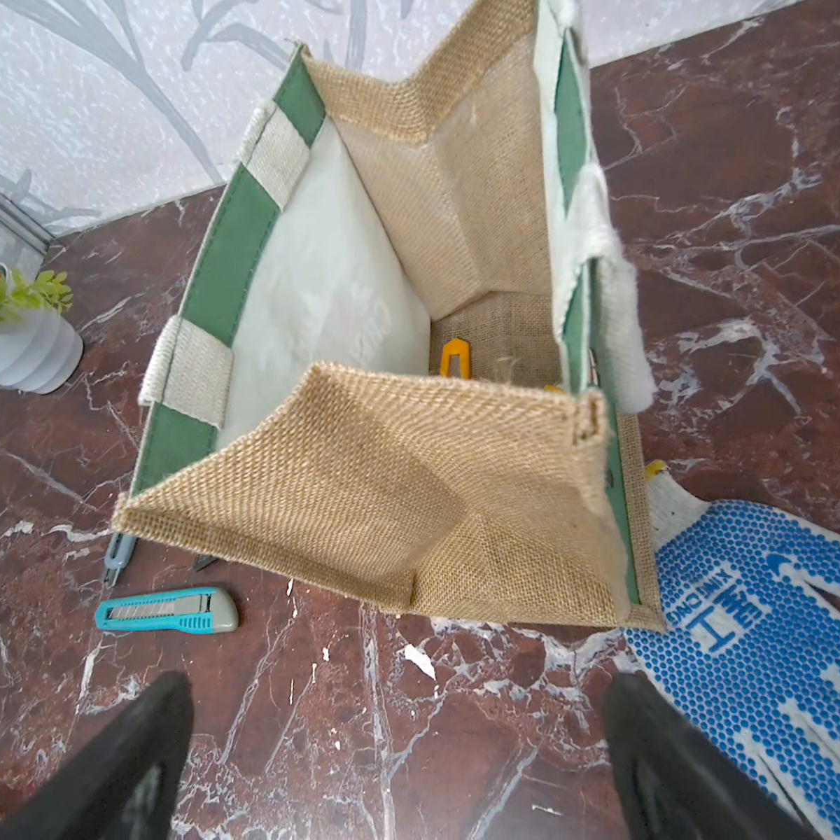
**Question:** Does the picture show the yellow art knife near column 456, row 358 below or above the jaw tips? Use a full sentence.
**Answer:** The yellow art knife near column 456, row 358 appears above the jaw tips in the picture.

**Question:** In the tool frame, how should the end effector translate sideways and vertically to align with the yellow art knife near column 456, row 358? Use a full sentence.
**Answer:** Aligning the claw with the yellow art knife near column 456, row 358 in the gripper frame takes 5.1cm right and 4.7cm down.

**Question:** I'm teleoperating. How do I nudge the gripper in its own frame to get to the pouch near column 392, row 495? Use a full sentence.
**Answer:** The hand-frame displacement from the fingertips to the pouch near column 392, row 495 is 0.2cm left, 3.9cm down and 12.1cm forward.

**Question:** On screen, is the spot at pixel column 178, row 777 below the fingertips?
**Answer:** Yes.

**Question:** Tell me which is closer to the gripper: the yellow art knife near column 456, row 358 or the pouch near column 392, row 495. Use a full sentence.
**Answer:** Between the yellow art knife near column 456, row 358 and the pouch near column 392, row 495, the closer to the fingers is the pouch.

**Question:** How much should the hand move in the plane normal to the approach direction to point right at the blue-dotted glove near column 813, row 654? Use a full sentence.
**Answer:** To center the blue-dotted glove near column 813, row 654 on the tool axis, the gripper moves 22.7cm right and 13.2cm down.

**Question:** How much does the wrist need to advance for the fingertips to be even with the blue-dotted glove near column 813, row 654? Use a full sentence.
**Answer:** The approach depth from the fingertips to the blue-dotted glove near column 813, row 654 is about 11.6cm.

